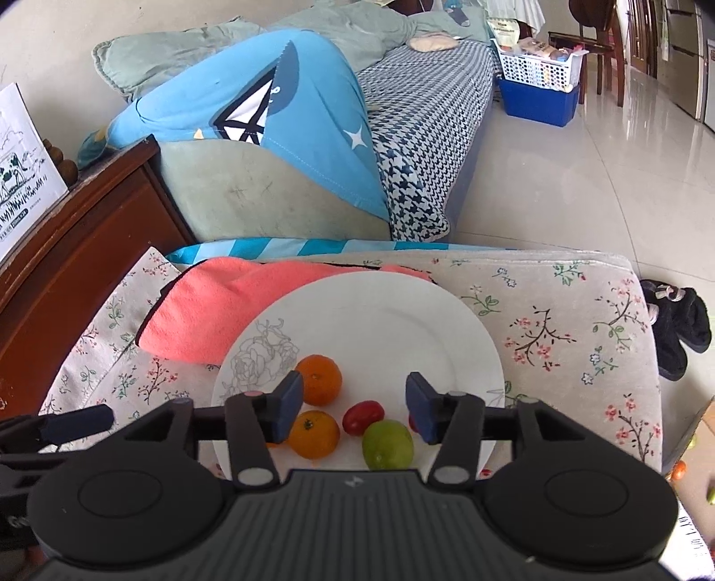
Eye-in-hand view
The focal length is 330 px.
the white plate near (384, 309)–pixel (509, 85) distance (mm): 1564
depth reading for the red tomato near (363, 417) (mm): 193
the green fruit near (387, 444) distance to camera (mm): 170
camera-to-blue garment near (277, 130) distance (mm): 292
